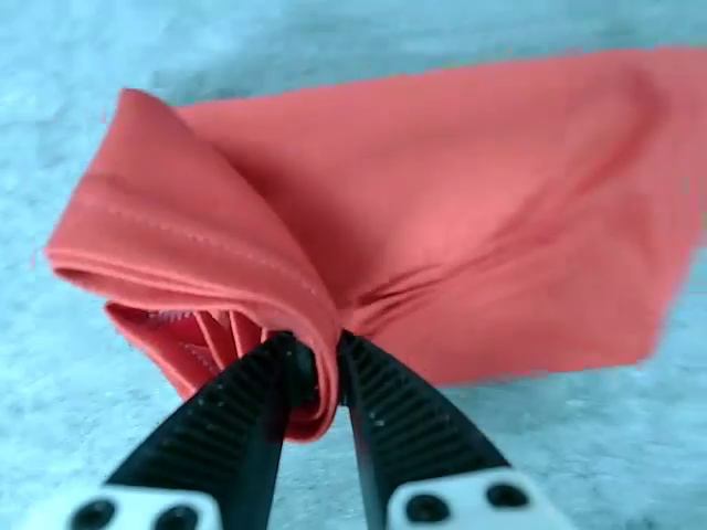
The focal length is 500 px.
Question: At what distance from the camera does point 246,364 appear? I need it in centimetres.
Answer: 11 cm

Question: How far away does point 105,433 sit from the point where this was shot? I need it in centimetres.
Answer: 25 cm

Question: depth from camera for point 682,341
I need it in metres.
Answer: 0.24 m

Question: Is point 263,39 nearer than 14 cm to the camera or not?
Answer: no

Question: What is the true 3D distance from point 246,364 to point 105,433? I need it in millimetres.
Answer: 180 mm

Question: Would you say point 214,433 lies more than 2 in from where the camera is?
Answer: yes

